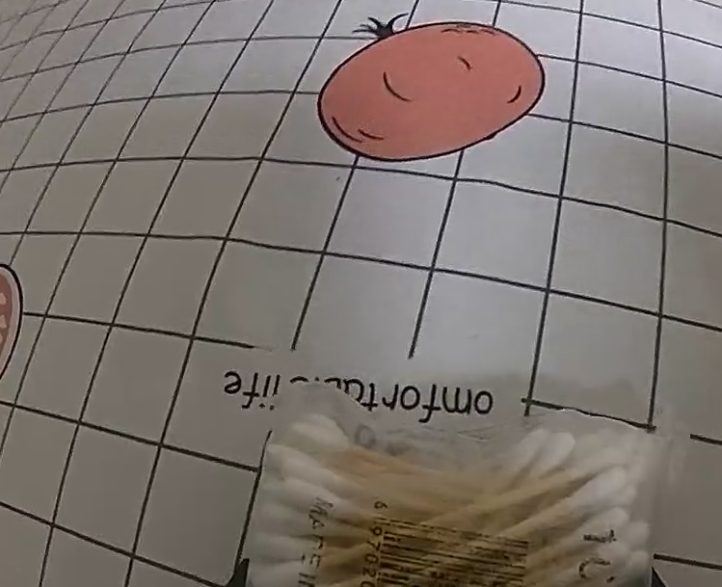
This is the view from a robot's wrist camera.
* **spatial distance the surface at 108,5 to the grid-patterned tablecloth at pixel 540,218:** 9.3 in
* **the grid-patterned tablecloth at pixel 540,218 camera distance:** 6.0 in
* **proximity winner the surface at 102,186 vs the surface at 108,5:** the surface at 102,186
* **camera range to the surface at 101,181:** 7.5 in
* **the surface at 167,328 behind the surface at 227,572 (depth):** 1.3 in
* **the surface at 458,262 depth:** 5.9 in
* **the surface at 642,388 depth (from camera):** 5.0 in
